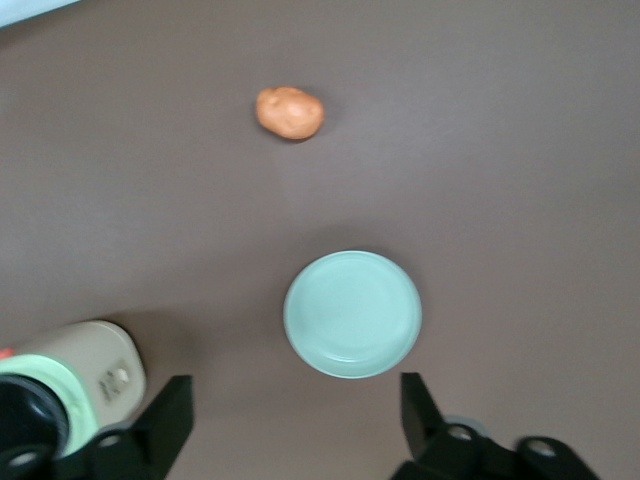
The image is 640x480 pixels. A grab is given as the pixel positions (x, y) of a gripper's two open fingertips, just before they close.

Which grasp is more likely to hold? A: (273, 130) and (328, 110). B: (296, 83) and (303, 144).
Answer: B

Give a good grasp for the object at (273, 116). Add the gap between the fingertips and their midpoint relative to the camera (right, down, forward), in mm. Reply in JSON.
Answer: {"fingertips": [[289, 146], [292, 82]], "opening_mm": 86, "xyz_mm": [-47, -175, 533]}

